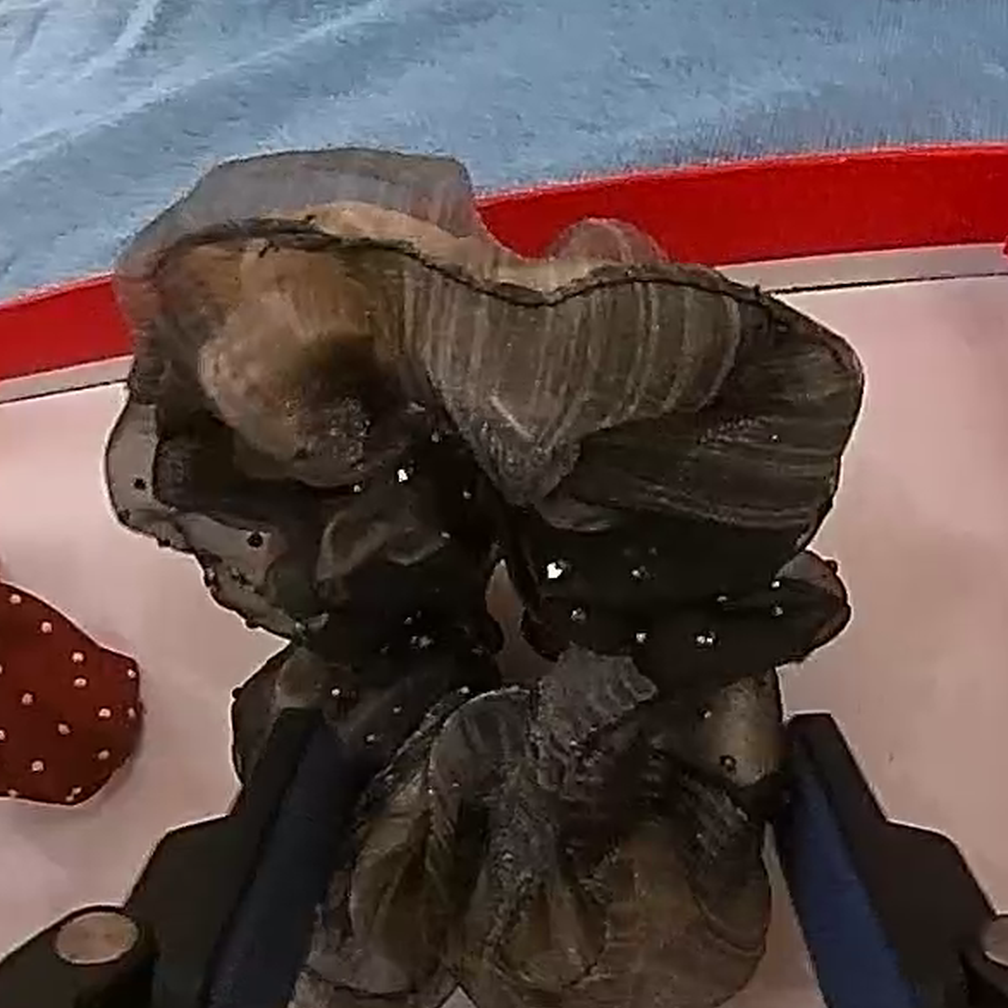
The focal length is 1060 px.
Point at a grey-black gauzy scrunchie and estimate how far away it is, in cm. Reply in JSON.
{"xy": [499, 513], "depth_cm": 10.7}
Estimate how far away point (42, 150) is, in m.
0.276
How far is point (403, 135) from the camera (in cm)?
22.9
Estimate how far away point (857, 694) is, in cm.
13.7
